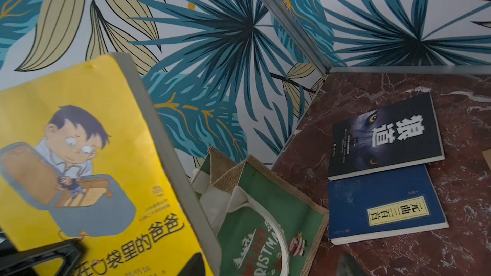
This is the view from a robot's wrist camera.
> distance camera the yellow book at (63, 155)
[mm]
Roughly 181 mm from the viewpoint.
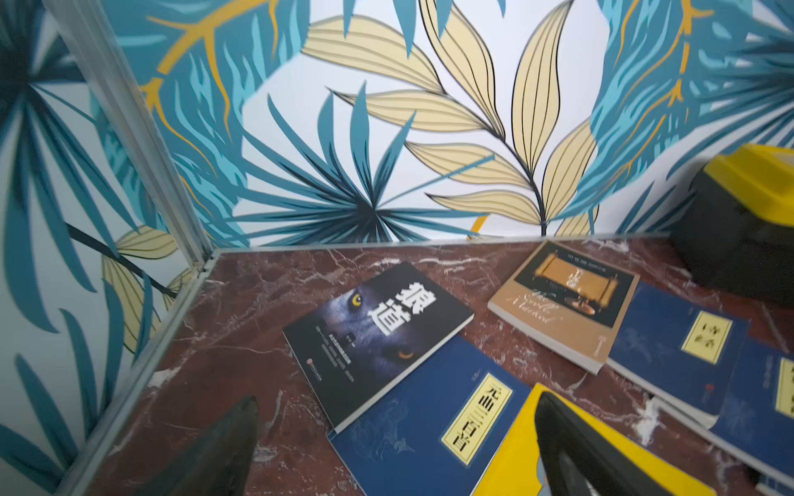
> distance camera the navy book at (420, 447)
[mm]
Roughly 268 mm from the viewpoint.
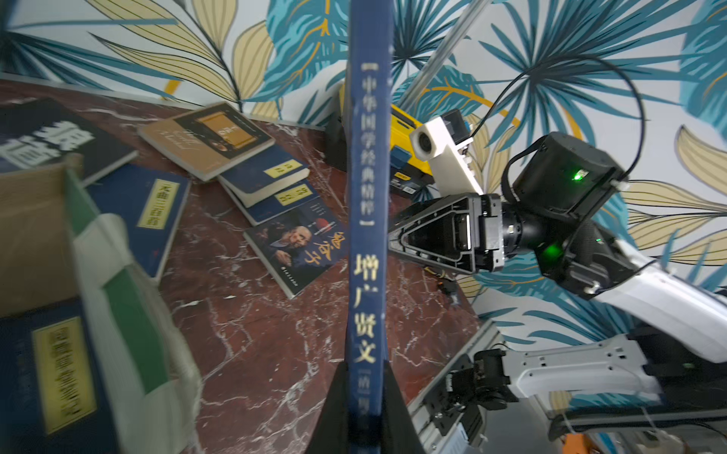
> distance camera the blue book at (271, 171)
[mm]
Roughly 561 mm from the viewpoint.
